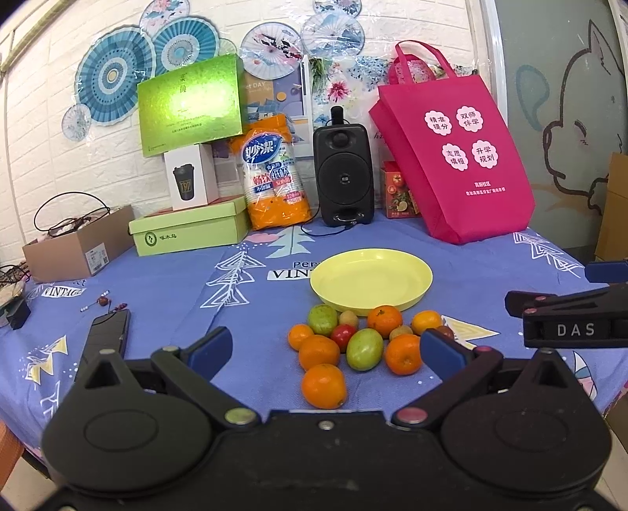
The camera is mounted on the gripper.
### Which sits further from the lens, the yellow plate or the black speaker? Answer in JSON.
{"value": "black speaker"}

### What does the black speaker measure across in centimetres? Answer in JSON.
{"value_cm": 12.8}

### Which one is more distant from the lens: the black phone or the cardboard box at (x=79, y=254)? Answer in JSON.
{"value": "cardboard box"}

